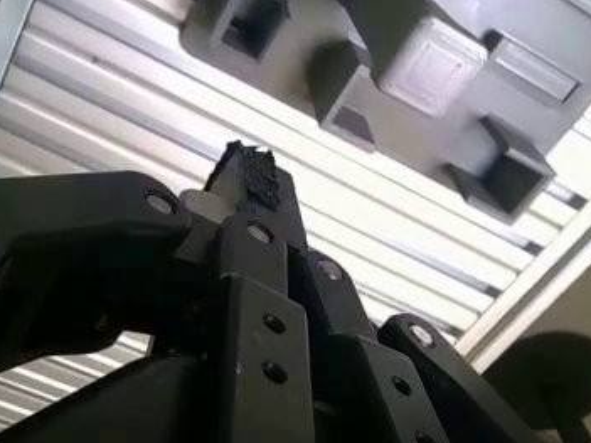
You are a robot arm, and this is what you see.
Give me the depth of the surface at (388, 138).
A: 240mm B: 383mm C: 978mm D: 612mm

B: 383mm

Roughly how far is the surface at (229, 319) from the surface at (288, 337) in the actual scene?

9mm

Work out how far the surface at (15, 130) is from the camera's viewpoint.
A: 181mm B: 367mm C: 89mm

B: 367mm

